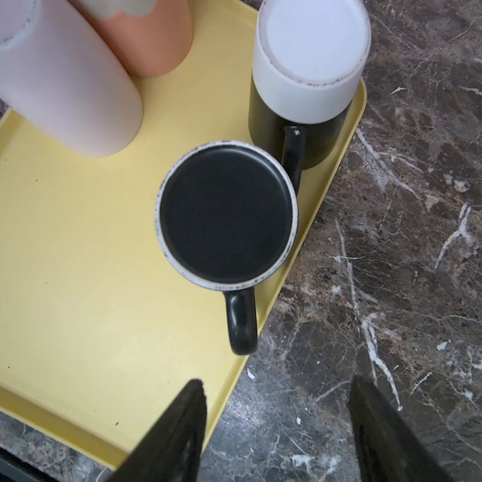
**If a tool must reach the black-and-white mug at pixel (310, 41) from the side facing the black mug at pixel (225, 219), is that right or left, from the camera's view?**
Left.

**Counting pixel columns from the left edge, does the black mug at pixel (225, 219) sit in a higher-numbered column than the black-and-white mug at pixel (310, 41)?**
No.

**Would turning the camera left reduce the error in centring the yellow tray at pixel (39, 312)?**
Yes.

